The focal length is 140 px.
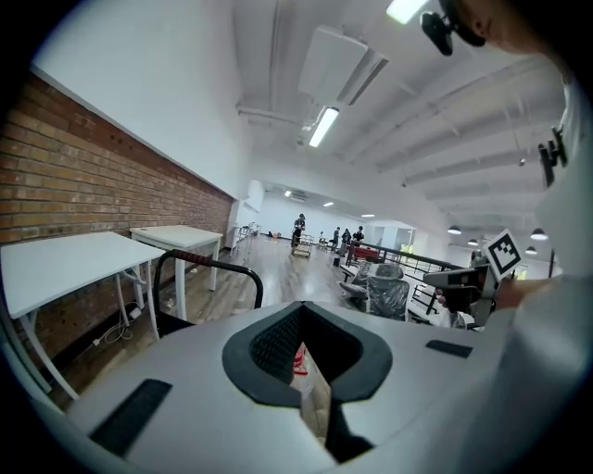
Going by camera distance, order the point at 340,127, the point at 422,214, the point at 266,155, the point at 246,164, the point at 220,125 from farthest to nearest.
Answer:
the point at 422,214 > the point at 266,155 > the point at 246,164 > the point at 340,127 > the point at 220,125

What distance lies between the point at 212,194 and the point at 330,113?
2.309 m

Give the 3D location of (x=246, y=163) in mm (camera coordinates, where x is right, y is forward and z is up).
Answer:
(-1307, 3179, 1808)

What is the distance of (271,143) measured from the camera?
11.142 ft

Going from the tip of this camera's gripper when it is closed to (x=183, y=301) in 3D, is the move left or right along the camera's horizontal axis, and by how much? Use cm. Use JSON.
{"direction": "left", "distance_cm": 93.2}

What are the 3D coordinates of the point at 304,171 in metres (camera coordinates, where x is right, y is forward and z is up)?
(0.148, 3.631, 1.737)

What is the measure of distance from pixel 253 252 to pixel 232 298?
2536mm

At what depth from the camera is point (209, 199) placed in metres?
2.118

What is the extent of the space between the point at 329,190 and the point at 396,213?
2.403 metres

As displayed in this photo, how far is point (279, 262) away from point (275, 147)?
3.127 metres

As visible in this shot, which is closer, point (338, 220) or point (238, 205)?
point (238, 205)

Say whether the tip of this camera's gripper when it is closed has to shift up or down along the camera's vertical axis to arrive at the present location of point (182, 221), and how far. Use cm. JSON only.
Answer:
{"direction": "up", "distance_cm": 22.5}

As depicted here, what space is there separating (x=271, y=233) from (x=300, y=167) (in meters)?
2.823

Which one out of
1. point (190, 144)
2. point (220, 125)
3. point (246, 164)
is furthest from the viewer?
point (246, 164)

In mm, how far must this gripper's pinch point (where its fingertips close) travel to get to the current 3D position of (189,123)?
1723

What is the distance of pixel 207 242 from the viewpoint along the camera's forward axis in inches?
47.28

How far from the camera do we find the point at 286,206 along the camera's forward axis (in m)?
5.455

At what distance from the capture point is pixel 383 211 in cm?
397.6

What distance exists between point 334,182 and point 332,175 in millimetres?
221

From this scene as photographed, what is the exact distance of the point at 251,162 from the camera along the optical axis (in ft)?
11.195

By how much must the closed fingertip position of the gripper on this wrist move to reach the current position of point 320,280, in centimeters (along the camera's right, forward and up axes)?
(44.8, 281.1, -92.0)

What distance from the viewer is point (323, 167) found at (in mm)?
3690

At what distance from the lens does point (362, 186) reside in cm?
387.6

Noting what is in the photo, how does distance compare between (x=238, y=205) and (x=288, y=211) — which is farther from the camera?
(x=288, y=211)

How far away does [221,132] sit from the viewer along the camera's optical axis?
1.567 metres

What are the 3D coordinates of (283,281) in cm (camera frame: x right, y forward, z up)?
(-27.0, 244.6, -84.8)
